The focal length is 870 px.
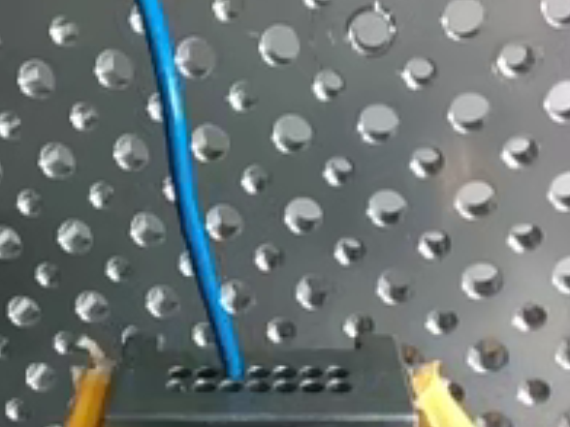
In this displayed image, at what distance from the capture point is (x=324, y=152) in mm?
206

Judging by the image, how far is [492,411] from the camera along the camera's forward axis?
0.719 ft

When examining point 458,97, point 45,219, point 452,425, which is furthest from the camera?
point 45,219

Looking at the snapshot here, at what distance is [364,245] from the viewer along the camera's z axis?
8.33 inches

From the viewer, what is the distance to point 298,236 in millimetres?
213

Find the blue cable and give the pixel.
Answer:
(184, 167)

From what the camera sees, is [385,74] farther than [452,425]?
Yes

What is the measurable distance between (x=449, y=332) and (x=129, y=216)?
0.277 feet

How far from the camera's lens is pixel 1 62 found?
0.21 m

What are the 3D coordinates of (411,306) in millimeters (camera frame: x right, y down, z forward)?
(31, 23, 214)

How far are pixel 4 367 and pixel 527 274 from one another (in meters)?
0.14

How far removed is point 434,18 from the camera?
19.3 cm

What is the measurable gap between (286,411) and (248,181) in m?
0.11

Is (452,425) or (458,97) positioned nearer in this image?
(452,425)

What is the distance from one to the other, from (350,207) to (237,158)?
0.03 m

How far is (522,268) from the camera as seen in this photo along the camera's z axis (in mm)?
207

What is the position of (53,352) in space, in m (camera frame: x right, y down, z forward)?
(-0.063, 0.038, 0.235)

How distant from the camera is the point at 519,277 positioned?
0.21m
